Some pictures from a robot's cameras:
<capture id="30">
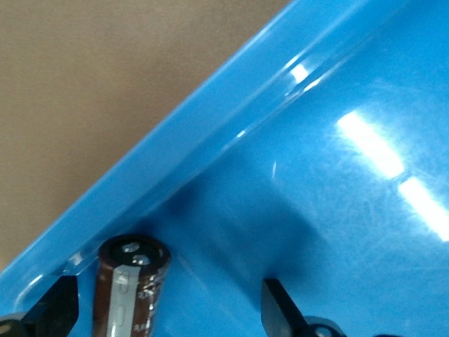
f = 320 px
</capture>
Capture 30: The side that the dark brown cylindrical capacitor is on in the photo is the left.
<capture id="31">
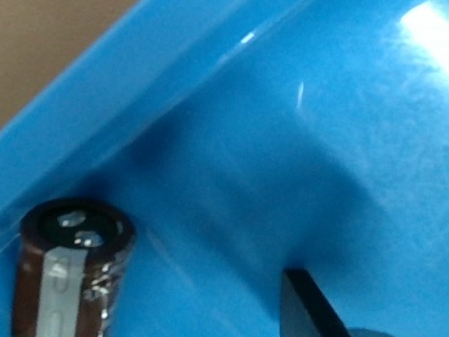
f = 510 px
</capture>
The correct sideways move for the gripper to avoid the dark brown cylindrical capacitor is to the right.
